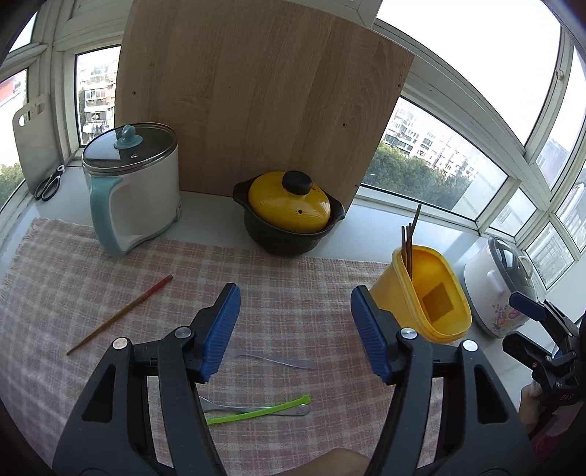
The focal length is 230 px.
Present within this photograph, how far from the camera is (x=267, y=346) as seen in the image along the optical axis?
0.275 m

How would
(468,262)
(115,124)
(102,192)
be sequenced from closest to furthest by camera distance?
1. (102,192)
2. (115,124)
3. (468,262)

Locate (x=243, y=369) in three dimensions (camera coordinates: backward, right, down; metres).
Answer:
(-0.243, -0.064, 0.175)

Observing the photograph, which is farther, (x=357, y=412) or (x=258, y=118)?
(x=258, y=118)

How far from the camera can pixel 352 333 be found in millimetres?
322

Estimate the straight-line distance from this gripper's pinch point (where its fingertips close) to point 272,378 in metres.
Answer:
0.193

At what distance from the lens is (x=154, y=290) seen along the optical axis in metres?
0.271

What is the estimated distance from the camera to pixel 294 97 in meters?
0.348

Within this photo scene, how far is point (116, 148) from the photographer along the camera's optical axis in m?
0.242

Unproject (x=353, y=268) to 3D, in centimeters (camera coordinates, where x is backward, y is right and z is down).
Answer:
(-42.1, 11.5, 7.1)

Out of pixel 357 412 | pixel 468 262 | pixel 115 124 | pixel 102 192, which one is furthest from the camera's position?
pixel 468 262

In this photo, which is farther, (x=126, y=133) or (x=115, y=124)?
(x=115, y=124)

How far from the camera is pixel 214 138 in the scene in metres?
0.379

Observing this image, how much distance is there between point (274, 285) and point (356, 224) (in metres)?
0.278

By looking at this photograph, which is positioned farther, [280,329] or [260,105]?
[260,105]

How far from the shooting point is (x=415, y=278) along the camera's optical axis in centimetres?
32.8

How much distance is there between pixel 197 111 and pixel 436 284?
0.499m

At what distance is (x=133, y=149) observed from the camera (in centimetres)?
25.1

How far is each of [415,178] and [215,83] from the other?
61.2 cm

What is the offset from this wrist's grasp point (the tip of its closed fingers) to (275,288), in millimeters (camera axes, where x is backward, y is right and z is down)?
(-214, -27, 54)

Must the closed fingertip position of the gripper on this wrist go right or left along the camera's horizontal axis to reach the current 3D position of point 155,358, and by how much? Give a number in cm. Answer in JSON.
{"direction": "left", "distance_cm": 5.0}

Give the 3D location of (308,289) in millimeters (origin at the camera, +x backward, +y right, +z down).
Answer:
(-360, 25, 95)

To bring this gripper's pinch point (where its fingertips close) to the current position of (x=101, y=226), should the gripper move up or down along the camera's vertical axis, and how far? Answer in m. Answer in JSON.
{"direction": "up", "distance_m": 0.042}

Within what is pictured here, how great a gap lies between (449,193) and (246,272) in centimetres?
75.3

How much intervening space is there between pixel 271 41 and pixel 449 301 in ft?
1.632

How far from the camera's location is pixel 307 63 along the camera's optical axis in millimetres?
308

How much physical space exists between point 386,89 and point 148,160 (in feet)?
1.388
